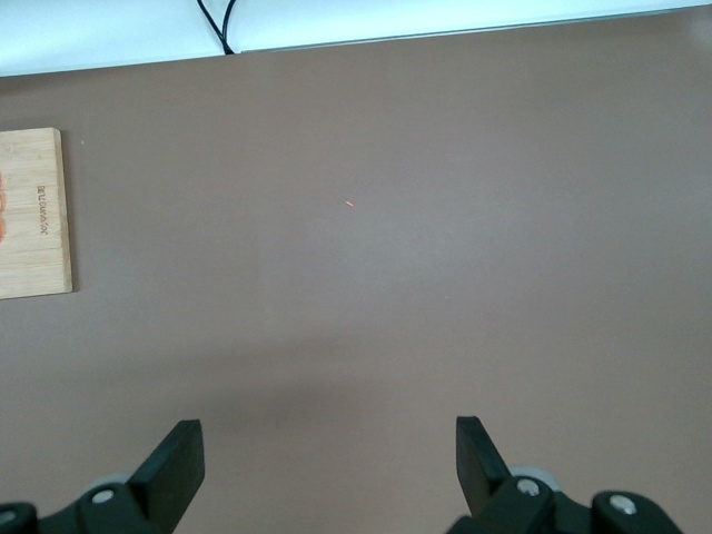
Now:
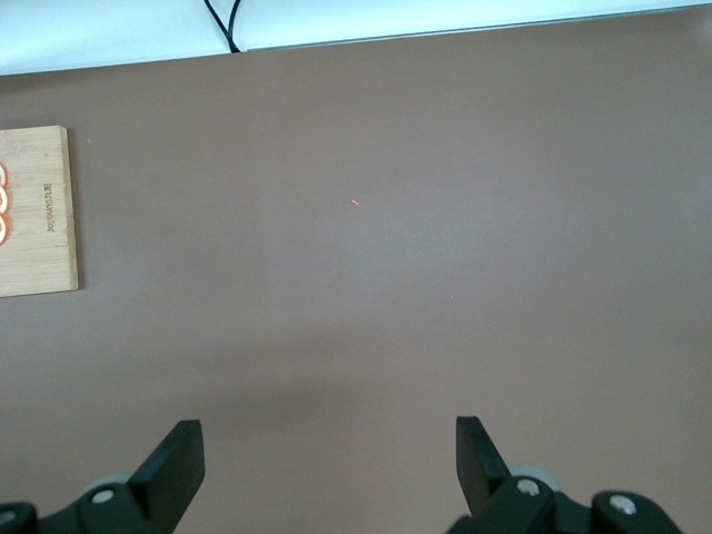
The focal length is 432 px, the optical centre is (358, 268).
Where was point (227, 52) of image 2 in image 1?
[221, 54]
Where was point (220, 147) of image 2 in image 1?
[214, 149]
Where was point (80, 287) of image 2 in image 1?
[74, 289]
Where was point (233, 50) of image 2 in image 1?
[227, 52]
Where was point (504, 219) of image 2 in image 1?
[498, 220]
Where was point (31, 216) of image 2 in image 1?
[24, 218]
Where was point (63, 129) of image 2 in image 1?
[57, 131]
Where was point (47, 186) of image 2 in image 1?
[40, 188]
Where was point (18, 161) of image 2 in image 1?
[11, 164]
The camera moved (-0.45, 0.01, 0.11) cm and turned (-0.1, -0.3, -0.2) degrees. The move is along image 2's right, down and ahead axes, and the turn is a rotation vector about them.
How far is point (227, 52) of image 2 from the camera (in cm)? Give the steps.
Same point in image 1: (221, 54)
Lens distortion: small
With the camera's turn undone = (221, 54) rotated by (0.1, 0.3, 0.2) degrees = (224, 53)
Disparity in x = 224 − 227 = -3 px, too small to triangulate
Estimated depth ≈ 63.3 cm
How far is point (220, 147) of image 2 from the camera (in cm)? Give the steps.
Same point in image 1: (214, 149)
Lens distortion: small
With the camera's turn undone = (214, 149) rotated by (0.1, 0.3, 0.2) degrees = (217, 148)
Disparity in x = 217 − 220 = -3 px, too small to triangulate
Estimated depth ≈ 62.7 cm
